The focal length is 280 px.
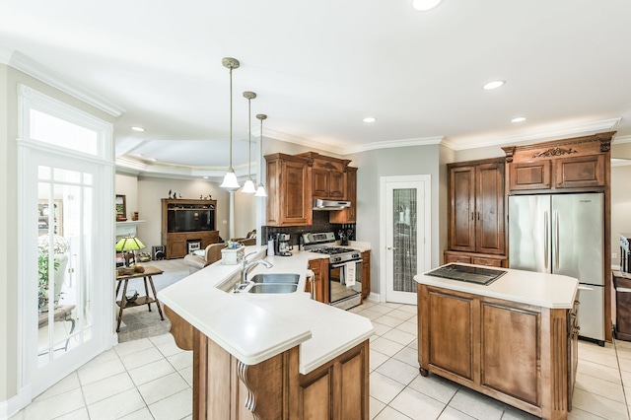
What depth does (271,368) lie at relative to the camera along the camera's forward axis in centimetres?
104

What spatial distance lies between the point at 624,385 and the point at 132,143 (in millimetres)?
7305

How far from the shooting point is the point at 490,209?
419 centimetres

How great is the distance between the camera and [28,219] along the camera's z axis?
7.26 feet

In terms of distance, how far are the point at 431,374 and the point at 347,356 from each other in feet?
5.70

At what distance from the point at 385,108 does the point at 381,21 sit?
5.06 ft

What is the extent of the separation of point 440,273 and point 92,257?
11.6 feet

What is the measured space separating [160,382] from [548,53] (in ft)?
13.7

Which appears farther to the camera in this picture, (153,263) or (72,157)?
(153,263)

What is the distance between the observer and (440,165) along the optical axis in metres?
4.39

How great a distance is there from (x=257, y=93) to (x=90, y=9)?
1346 millimetres

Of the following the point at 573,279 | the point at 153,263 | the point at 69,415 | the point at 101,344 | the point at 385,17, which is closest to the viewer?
the point at 385,17

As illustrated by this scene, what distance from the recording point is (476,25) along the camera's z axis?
170cm

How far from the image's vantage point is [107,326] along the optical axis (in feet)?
10.00

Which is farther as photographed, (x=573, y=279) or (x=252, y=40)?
(x=573, y=279)

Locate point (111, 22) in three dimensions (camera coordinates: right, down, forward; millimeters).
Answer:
(-1234, -1138, 1672)

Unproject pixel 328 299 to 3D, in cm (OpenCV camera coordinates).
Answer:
(19, 130, 402)

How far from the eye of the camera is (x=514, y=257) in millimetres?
3729

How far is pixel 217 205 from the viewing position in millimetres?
10094

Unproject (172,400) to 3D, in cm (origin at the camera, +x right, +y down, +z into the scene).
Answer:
(-119, 158, 228)

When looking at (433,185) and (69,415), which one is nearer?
(69,415)

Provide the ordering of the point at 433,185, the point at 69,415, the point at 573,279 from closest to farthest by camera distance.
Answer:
the point at 69,415, the point at 573,279, the point at 433,185

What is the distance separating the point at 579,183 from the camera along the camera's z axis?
11.0 ft
